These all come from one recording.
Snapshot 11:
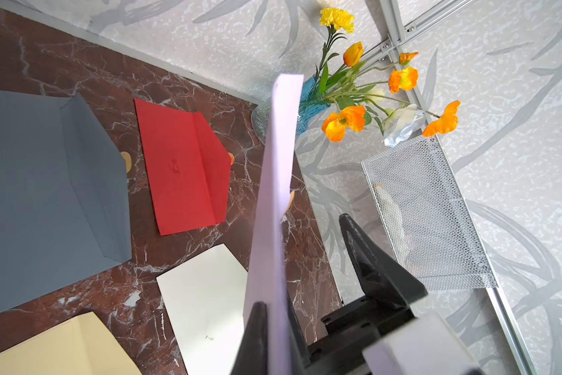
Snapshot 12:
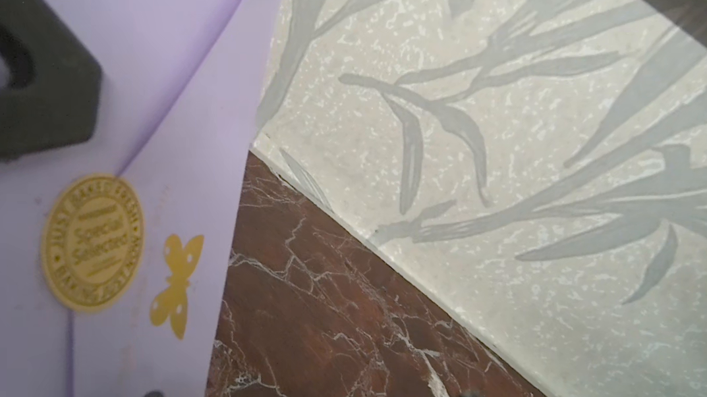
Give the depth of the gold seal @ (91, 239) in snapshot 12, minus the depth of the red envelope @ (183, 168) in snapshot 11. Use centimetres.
-31.7
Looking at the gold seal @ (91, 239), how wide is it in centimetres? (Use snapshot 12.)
2.2
